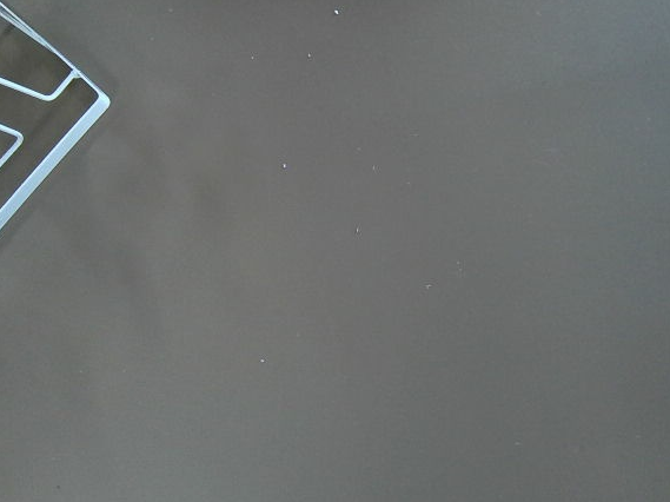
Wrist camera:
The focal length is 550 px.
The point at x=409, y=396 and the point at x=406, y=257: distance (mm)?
93 mm
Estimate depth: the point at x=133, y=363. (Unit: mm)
377 mm
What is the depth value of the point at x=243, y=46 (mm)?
380 mm
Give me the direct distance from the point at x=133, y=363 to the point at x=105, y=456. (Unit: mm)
67 mm
